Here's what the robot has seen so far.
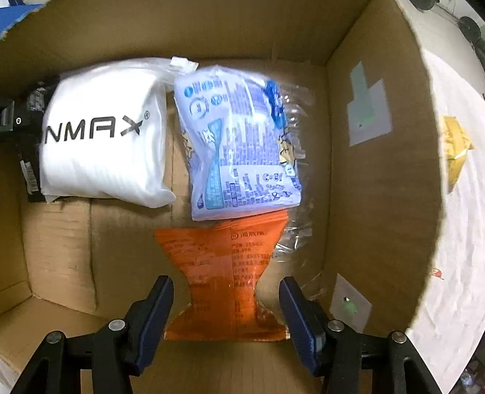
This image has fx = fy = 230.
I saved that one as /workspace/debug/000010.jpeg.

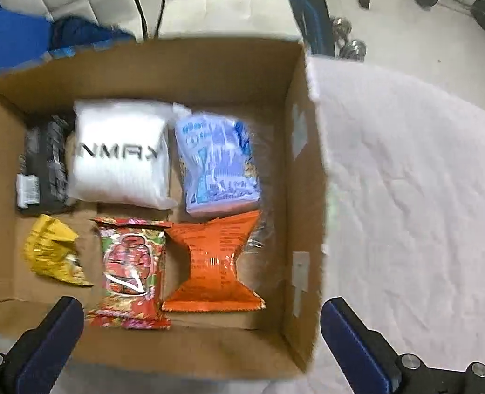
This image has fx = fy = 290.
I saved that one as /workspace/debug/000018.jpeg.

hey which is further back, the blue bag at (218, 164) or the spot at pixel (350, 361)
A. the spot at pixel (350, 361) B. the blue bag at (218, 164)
B

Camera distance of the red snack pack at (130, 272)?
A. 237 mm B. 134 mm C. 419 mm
A

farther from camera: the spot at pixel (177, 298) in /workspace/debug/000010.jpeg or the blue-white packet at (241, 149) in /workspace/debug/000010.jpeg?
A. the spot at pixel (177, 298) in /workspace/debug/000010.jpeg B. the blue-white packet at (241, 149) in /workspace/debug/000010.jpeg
A

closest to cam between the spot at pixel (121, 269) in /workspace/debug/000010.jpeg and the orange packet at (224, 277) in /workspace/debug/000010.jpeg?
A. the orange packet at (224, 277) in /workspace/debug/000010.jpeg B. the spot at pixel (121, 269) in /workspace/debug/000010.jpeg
A

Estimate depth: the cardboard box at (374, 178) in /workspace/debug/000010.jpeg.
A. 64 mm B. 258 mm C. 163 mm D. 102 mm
D

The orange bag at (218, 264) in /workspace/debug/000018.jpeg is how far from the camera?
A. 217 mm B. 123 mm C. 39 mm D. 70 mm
A

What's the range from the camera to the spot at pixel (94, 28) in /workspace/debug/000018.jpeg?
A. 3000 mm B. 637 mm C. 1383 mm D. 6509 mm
B

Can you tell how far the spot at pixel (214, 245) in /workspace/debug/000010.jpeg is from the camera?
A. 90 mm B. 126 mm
B

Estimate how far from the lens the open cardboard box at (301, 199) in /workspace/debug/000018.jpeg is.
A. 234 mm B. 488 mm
A

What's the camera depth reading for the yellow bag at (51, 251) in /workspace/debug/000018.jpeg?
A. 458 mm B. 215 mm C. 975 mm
B

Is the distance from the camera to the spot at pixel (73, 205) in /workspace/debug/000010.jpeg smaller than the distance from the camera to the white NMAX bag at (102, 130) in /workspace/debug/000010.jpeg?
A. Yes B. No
B

